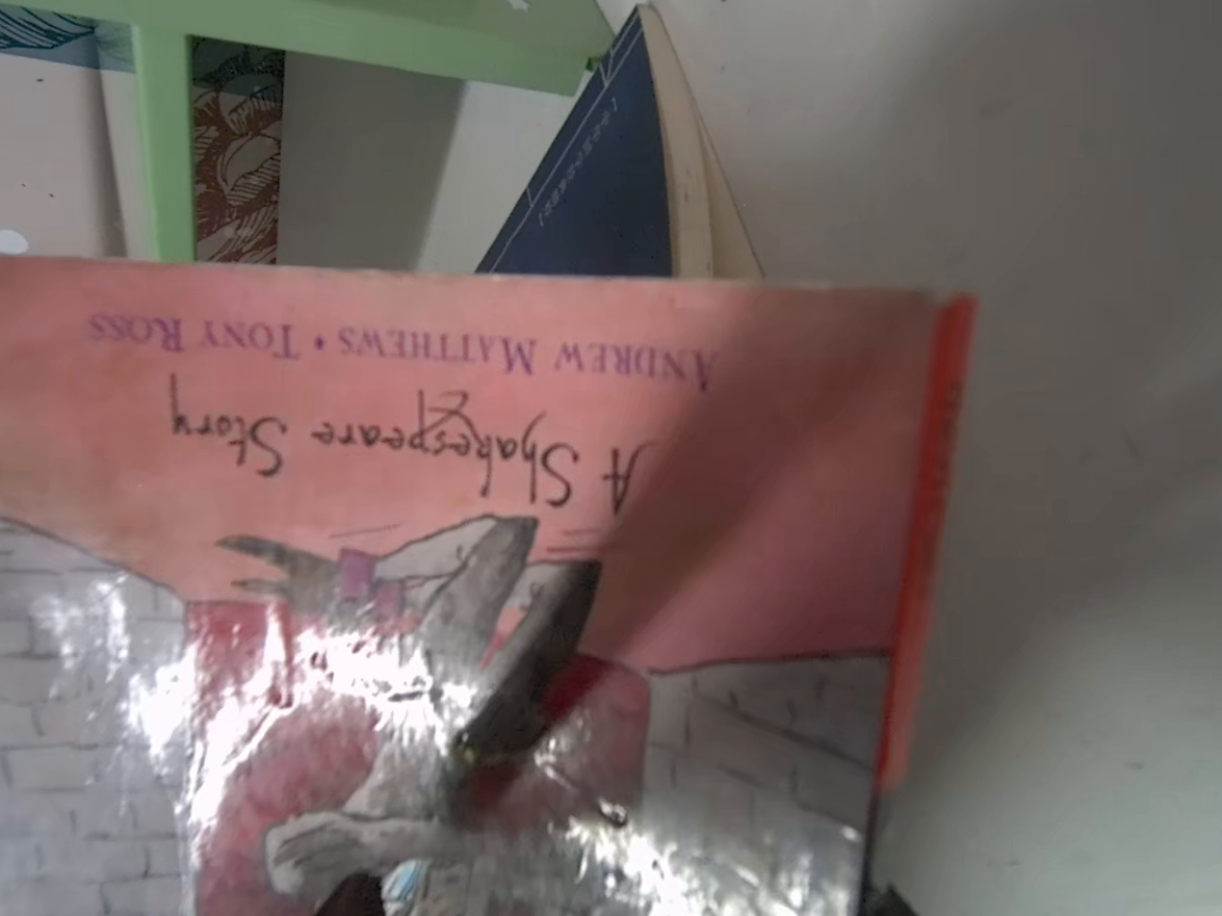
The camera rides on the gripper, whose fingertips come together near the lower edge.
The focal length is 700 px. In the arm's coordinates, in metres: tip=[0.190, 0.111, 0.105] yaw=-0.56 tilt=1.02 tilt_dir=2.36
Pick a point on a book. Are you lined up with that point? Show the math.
Book: at (305, 496)
Spot straight below the gripper: (612, 907)
Error right in the picture ≈ -0.027 m
Error up in the picture ≈ 0.052 m
Picture right, in the arm's axes = (cos(yaw), sin(yaw)) = (cos(-0.56), sin(-0.56)) = (0.847, -0.531)
Picture up, in the arm's axes = (-sin(yaw), cos(yaw)) = (0.531, 0.847)
Move = error right · picture right + error up · picture up = -0.027 · (0.847, -0.531) + 0.052 · (0.531, 0.847) = (0.005, 0.058) m
Target = tip + move = (0.190, 0.111) + (0.005, 0.058) = (0.195, 0.169) m
Distance to move = √(0.005² + 0.058²) = 0.058 m
Lined up (within 0.02 m)? 0.058 ≥ 0.02, so no
